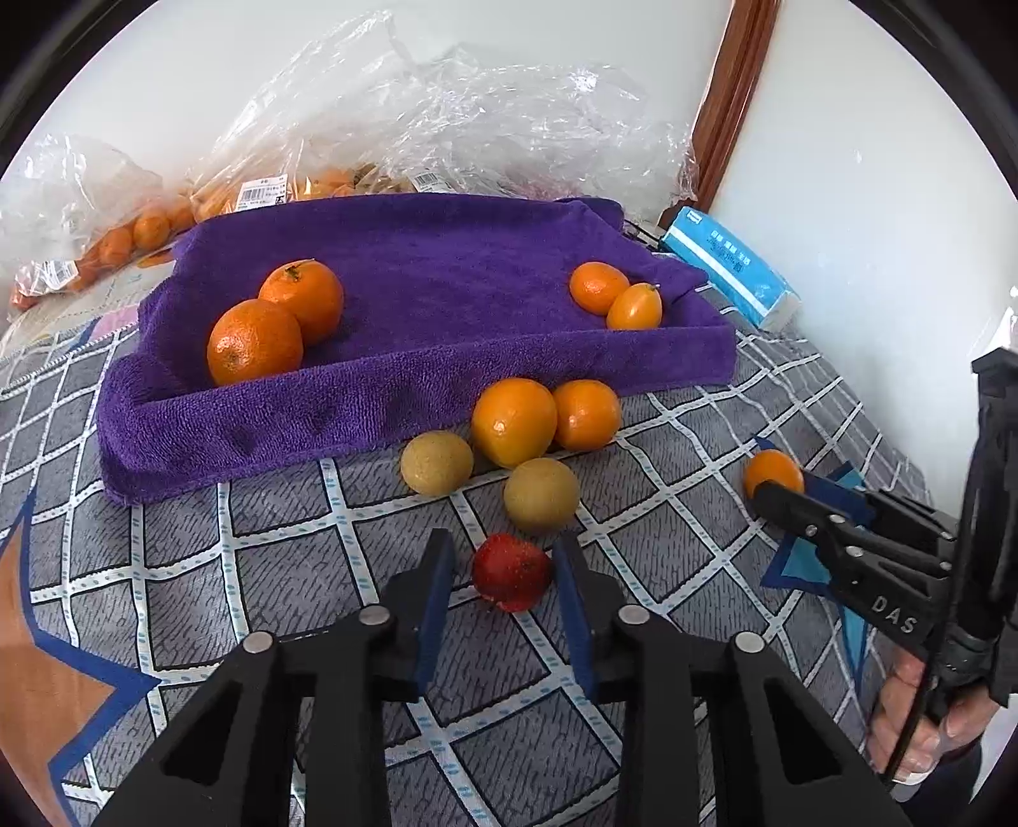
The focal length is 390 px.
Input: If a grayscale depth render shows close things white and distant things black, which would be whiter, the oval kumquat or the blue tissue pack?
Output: The oval kumquat.
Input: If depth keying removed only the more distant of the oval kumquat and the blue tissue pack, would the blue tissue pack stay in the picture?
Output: No.
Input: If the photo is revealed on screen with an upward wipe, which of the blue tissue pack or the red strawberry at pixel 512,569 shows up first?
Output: The red strawberry.
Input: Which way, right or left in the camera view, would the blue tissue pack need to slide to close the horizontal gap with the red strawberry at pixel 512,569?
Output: Left.
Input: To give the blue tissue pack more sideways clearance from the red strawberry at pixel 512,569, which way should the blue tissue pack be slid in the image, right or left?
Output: Right.
